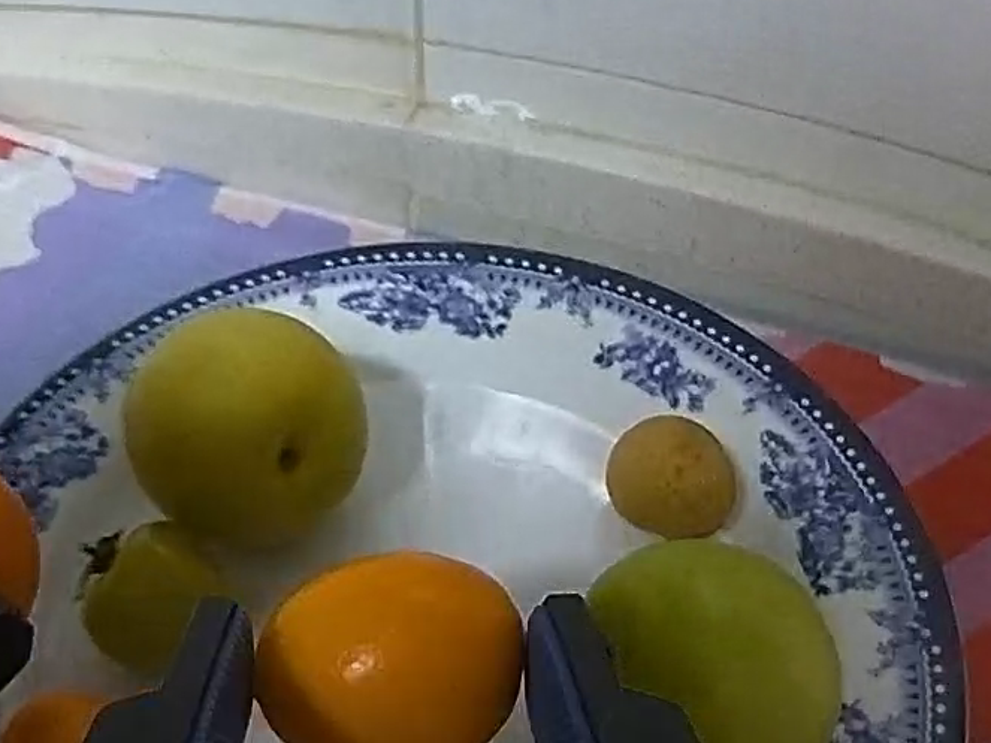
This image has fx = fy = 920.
the green apple-like fruit at x=245, y=413 grip opening ... 0.05 meters
camera range to the smooth yellow-orange fruit at x=47, y=730 ... 0.14 meters
the orange at x=395, y=663 depth value ... 0.11 meters
